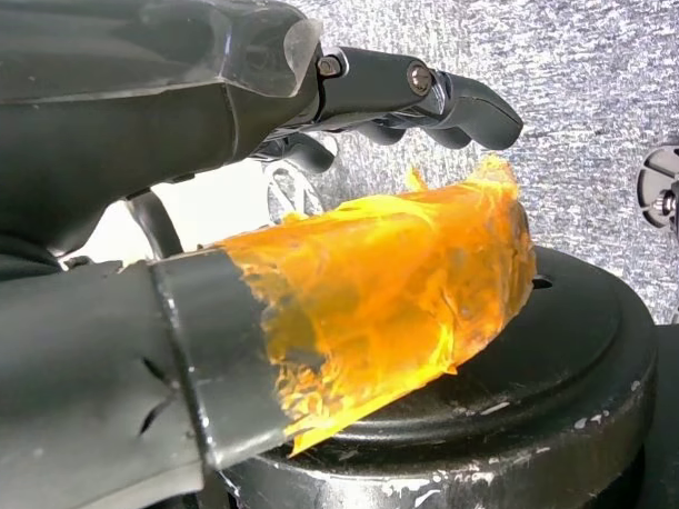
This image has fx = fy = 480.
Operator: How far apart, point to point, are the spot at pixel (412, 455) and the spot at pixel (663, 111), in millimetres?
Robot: 538
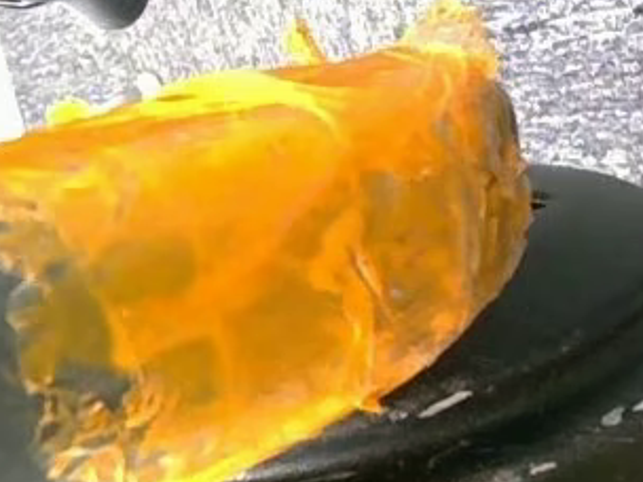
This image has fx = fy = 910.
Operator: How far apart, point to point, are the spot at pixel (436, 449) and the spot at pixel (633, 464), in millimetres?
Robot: 17
